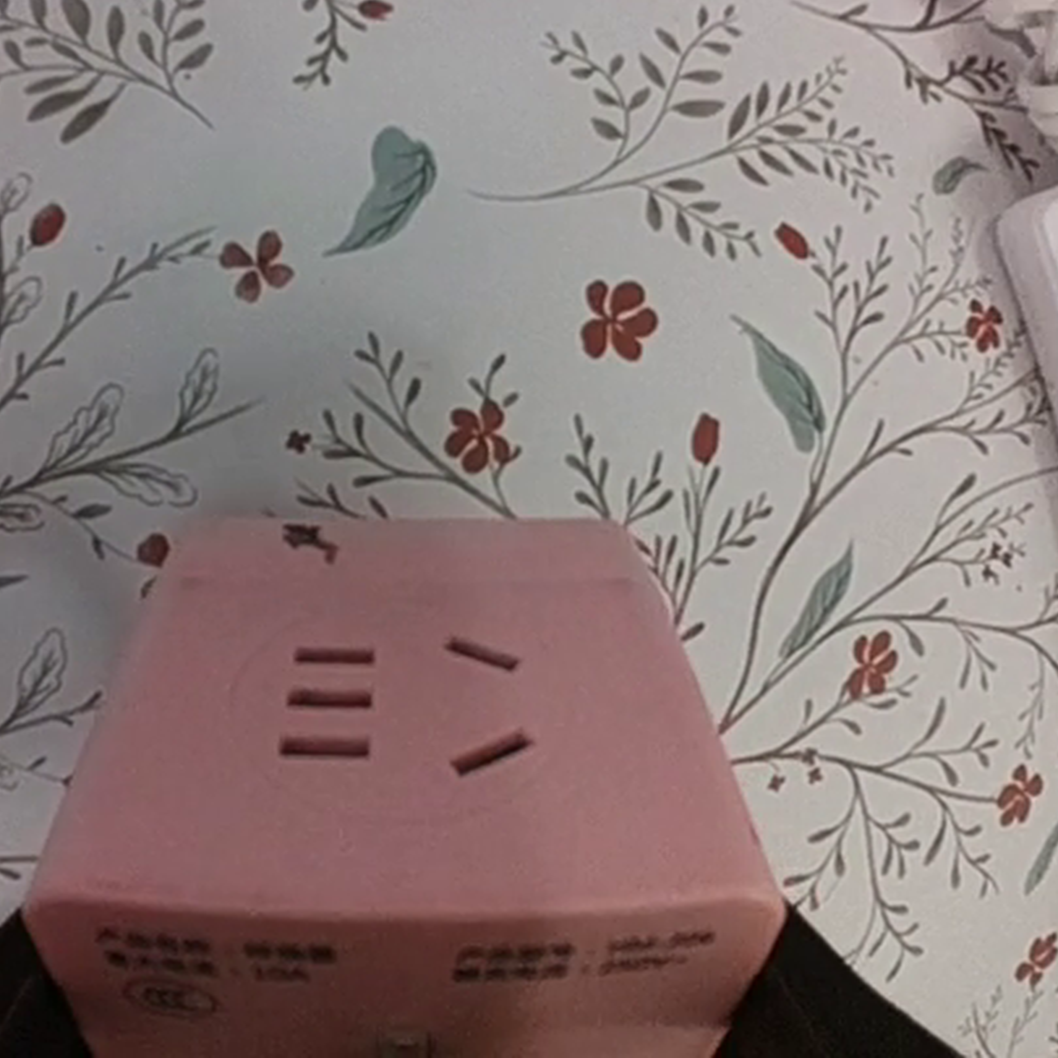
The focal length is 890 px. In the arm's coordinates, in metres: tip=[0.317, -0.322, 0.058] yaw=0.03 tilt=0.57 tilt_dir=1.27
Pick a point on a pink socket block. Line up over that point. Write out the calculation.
Pink socket block: pixel (403, 803)
Going straight down, the gripper lands at: (402, 879)
Error right in the picture ≈ -0.005 m
Error up in the picture ≈ 0.019 m
Picture right, in the arm's axes = (cos(yaw), sin(yaw)) = (cos(0.03), sin(0.03)) = (1.000, 0.030)
Picture up, in the arm's axes = (-sin(yaw), cos(yaw)) = (-0.030, 1.000)
Move = error right * picture right + error up * picture up = -0.005 * (1.000, 0.030) + 0.019 * (-0.030, 1.000) = (-0.006, 0.019) m
Goal = tip + move = (0.317, -0.322) + (-0.006, 0.019) = (0.311, -0.303) m
Distance to move = sqrt((-0.006)^2 + 0.019^2) = 0.01992 m
Lined up before moving (within 0.02 m)? 0.01992 < 0.02, so yes
